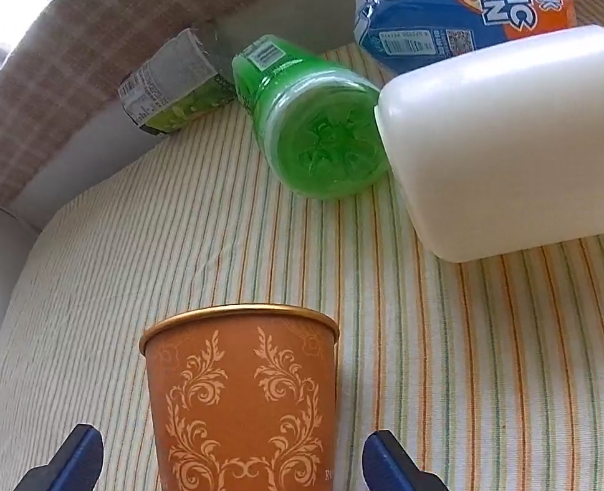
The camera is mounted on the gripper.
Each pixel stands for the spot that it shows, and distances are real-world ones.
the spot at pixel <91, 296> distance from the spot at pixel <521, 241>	307 mm.
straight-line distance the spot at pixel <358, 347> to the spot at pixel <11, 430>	341 mm.
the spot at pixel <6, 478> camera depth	224 mm.
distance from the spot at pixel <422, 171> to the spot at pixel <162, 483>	124 mm.
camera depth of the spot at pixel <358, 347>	152 mm.
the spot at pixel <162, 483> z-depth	97 mm.
